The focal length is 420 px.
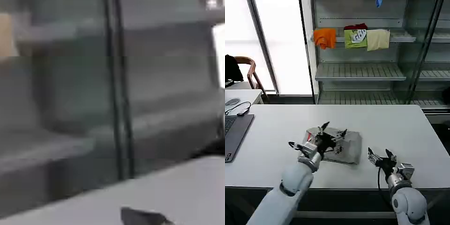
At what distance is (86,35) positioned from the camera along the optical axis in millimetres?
1323

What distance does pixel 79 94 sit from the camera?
1.412 m

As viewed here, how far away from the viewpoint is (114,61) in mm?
1253

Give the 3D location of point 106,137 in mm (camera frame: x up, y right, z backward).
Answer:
(-77, -24, -1333)

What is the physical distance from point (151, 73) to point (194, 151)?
44.8 cm

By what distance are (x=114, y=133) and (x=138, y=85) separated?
701 mm

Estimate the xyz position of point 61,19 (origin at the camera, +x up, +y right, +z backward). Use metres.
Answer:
(0.315, -0.174, -1.437)

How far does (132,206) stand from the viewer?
63.5 cm

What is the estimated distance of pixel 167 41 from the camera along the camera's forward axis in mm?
2058

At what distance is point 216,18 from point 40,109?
0.746 m

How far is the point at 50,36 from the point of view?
1268 millimetres

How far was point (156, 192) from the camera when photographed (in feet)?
2.253

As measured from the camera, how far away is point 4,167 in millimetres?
1159

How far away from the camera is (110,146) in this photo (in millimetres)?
1324

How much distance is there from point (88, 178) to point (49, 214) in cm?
84.9

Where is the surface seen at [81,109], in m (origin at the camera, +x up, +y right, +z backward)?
(0.011, -0.109, -1.419)
